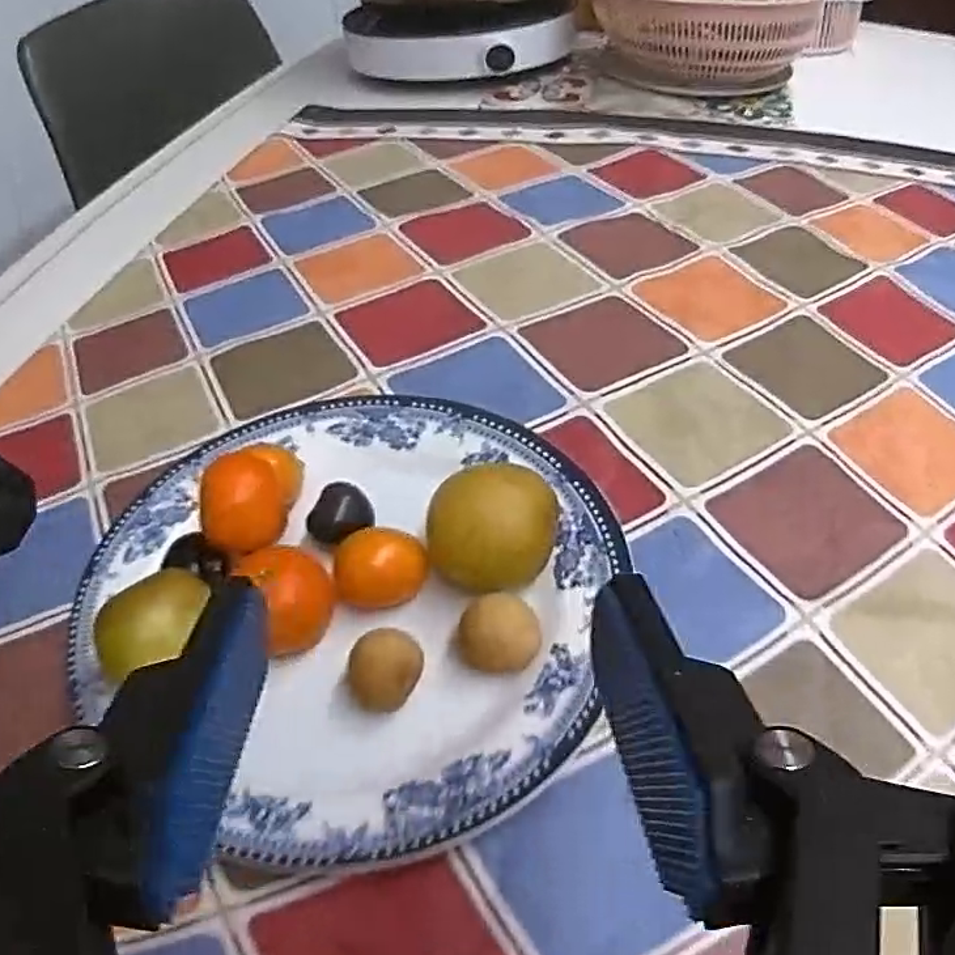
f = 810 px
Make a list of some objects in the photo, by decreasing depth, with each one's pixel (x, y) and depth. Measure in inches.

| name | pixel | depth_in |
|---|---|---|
| brown longan | [497, 633] | 10.2 |
| brown longan | [385, 666] | 9.9 |
| blue and white plate | [322, 781] | 9.4 |

